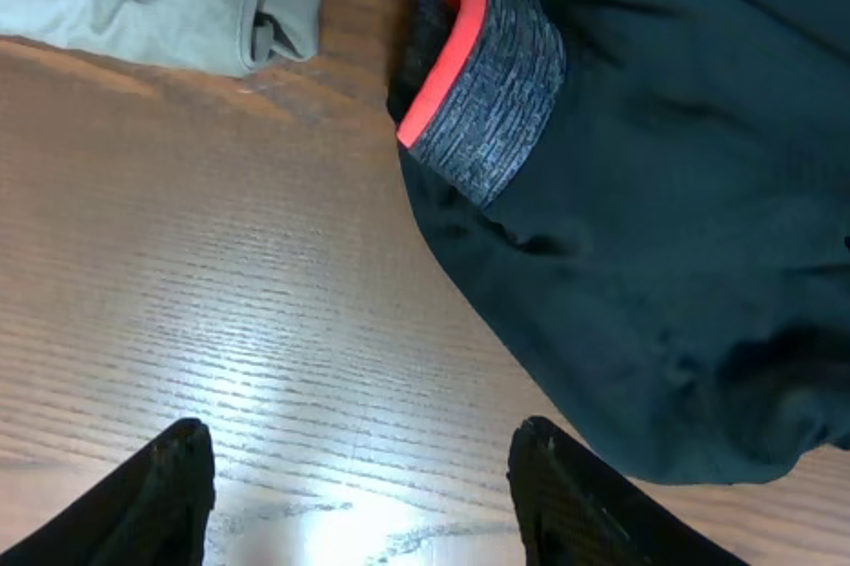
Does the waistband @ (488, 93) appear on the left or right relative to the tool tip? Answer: right
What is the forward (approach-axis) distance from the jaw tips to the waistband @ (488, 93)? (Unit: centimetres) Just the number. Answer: 16.3
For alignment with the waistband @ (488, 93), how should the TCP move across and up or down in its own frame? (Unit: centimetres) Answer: right 4.9, up 2.1
